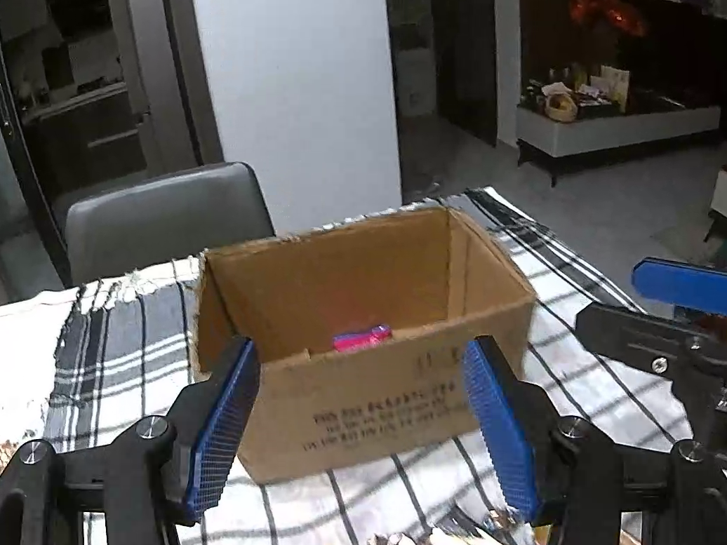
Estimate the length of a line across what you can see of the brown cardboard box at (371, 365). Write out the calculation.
Physical size ≈ 20.0 cm
Opposite edges: (342, 225), (390, 454)
Size in pixels = √((390 − 342)² + (454 − 225)²) = 234 px
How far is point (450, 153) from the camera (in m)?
2.833
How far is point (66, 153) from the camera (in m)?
2.768
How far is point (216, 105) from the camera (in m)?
1.263
